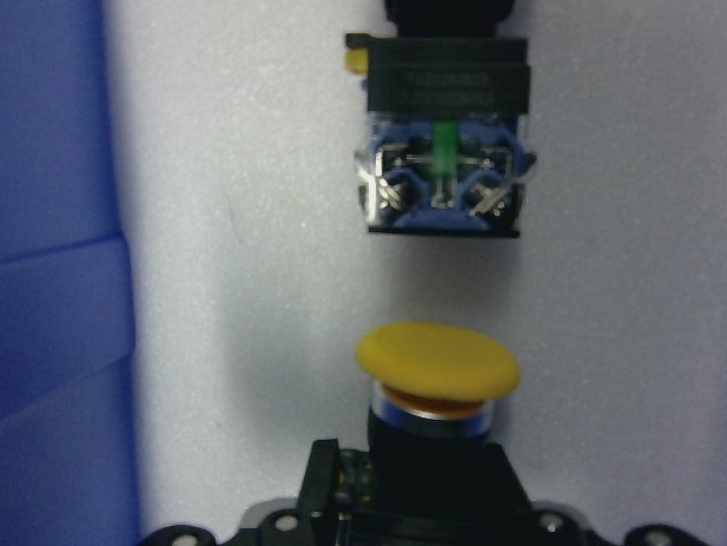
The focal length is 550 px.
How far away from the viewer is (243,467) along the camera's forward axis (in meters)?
0.169

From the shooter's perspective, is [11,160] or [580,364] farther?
[580,364]

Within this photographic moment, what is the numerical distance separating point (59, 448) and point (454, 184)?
0.374 feet

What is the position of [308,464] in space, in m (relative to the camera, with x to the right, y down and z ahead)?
(-0.014, 0.048, 0.138)

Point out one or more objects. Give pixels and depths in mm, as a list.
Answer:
- yellow button [437,367]: 130 mm

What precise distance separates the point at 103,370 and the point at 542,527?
119 millimetres

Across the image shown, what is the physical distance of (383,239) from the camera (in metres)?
0.153

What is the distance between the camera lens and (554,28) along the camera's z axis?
0.139 metres

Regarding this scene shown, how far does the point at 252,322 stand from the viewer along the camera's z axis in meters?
0.161

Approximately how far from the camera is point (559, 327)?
6.01 inches

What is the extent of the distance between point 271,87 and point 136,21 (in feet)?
0.133

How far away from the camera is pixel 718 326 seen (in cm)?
14.9

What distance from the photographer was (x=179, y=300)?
161 mm

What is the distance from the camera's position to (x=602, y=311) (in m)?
0.152

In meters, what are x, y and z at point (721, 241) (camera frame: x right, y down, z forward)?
(0.096, -0.009, 0.145)

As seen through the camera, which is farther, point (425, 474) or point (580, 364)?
point (580, 364)

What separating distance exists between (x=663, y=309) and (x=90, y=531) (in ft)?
0.555

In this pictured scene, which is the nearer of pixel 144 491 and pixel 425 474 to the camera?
pixel 425 474
